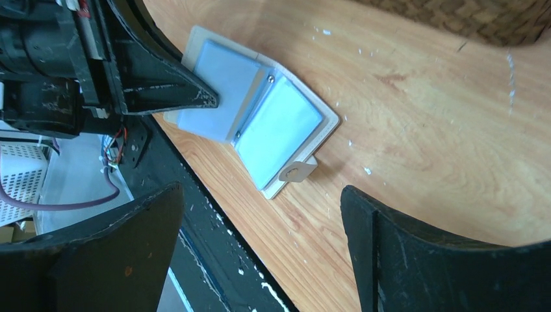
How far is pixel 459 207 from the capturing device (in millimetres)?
177

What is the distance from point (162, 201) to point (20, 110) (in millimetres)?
351

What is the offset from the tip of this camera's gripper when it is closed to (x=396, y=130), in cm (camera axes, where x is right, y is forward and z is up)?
(9.7, 5.4, 3.5)

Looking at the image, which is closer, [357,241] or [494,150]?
[357,241]

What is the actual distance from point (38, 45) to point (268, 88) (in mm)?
176

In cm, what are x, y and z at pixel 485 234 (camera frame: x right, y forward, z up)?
(13.0, 16.8, -4.9)

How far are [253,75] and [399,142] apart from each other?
135mm

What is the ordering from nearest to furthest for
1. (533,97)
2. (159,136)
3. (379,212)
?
(379,212), (533,97), (159,136)

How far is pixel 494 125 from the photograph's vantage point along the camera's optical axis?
16.8 cm

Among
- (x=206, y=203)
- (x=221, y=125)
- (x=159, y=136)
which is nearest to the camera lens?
(x=221, y=125)

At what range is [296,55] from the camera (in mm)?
262

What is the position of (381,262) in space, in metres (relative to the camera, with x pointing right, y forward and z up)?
(0.036, 0.093, -0.036)

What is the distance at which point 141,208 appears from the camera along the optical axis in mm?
107

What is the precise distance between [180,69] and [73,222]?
1.839ft

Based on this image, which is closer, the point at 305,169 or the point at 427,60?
the point at 427,60

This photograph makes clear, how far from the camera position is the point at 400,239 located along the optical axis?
0.258ft

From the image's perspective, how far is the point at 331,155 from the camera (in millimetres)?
235

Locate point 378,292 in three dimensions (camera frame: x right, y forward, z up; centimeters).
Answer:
(3.7, 9.6, -4.8)

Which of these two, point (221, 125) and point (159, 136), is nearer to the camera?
point (221, 125)

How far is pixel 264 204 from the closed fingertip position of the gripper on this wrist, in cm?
13.2

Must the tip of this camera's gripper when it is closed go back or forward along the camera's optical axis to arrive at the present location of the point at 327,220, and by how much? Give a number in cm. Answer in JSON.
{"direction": "forward", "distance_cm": 8.5}

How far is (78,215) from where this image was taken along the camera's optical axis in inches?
23.11

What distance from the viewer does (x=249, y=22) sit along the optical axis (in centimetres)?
30.3

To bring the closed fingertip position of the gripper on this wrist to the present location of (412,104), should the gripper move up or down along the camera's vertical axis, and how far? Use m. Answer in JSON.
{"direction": "up", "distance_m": 0.053}

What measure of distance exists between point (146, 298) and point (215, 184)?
22.1 centimetres

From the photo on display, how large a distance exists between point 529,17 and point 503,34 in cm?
1.6

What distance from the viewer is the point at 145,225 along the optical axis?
105 millimetres
